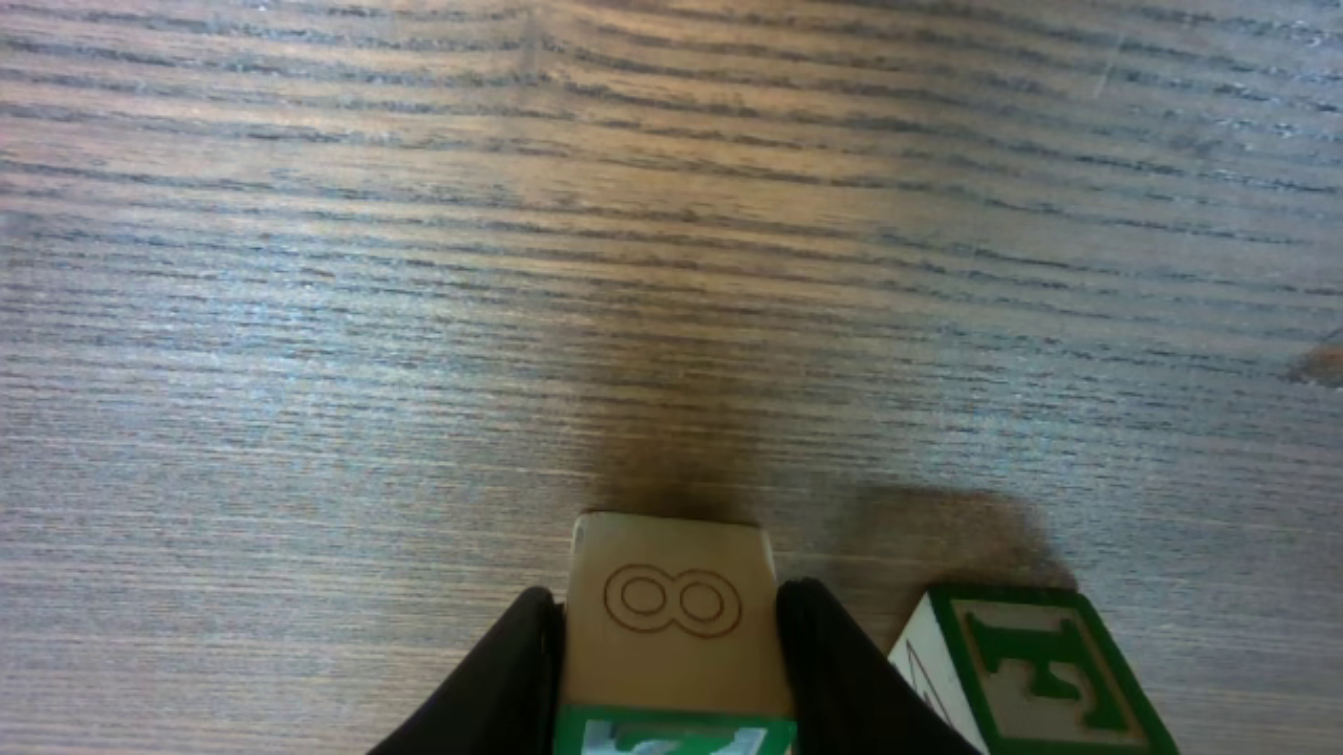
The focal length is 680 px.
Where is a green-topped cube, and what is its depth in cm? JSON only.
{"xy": [672, 598], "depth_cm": 9.1}
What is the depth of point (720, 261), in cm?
7.9
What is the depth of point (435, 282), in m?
0.08
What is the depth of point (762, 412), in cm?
9.2
